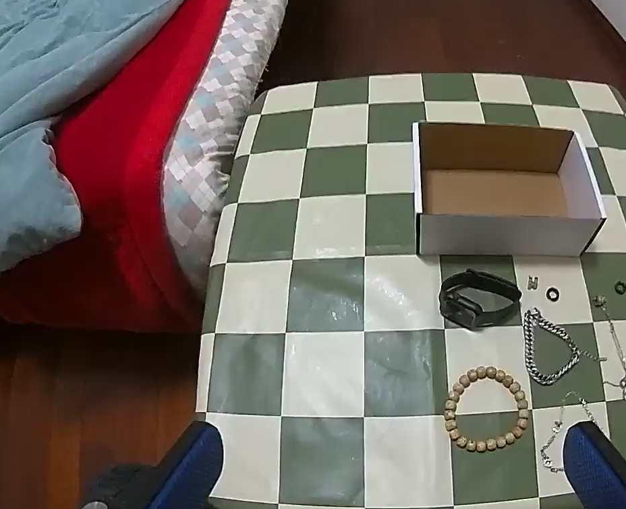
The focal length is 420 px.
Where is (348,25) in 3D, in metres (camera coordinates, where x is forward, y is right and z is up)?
(1.472, 0.100, 0.913)

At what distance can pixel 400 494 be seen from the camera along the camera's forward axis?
11.76 inches

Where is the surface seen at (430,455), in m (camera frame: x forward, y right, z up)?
(0.311, 0.096, -0.170)

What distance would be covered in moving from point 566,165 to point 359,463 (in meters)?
0.384

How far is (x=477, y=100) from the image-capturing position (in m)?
0.510

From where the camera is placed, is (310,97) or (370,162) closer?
(370,162)

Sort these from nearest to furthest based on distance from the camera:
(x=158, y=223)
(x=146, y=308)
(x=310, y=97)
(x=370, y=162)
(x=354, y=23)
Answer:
(x=370, y=162)
(x=158, y=223)
(x=310, y=97)
(x=146, y=308)
(x=354, y=23)

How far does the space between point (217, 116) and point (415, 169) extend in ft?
1.162

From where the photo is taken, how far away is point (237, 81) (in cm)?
65.0

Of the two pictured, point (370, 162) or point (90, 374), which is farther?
point (90, 374)

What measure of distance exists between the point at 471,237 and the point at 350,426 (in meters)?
0.208

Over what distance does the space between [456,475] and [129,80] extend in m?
0.736

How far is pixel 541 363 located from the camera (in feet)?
1.070

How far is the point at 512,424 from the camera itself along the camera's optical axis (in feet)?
1.004

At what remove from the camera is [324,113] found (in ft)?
1.793

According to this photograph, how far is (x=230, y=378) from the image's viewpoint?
385 millimetres

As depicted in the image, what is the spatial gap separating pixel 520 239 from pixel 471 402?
0.162 meters

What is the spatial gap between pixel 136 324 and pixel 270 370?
0.422 metres

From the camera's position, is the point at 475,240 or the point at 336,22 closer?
the point at 475,240

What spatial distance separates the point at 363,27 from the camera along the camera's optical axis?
56.98 inches

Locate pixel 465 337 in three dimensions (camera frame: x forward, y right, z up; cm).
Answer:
(35.6, 13.9, -7.6)

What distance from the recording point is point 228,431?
35.9 centimetres

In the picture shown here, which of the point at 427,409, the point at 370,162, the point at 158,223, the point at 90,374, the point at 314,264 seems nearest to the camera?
the point at 427,409
